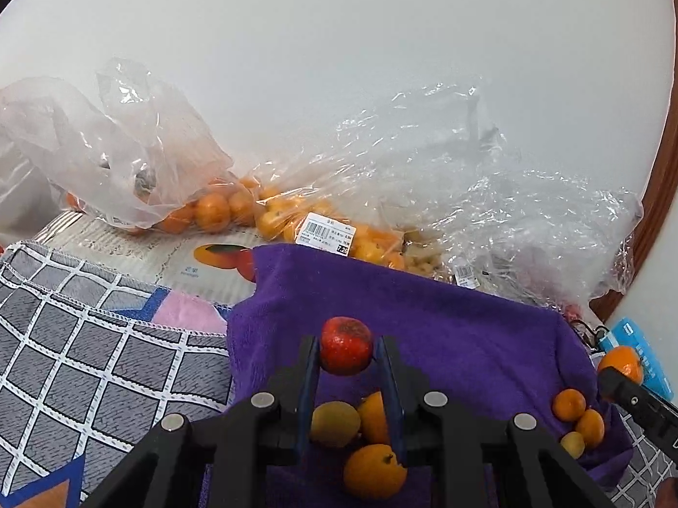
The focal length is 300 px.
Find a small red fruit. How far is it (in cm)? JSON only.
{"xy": [347, 346], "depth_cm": 11.0}
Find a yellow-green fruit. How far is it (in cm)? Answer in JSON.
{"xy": [335, 424], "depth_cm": 13.8}
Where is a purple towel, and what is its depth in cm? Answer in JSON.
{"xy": [449, 319], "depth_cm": 27.3}
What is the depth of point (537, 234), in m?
0.278
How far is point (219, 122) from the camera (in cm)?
31.8
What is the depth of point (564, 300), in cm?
30.7
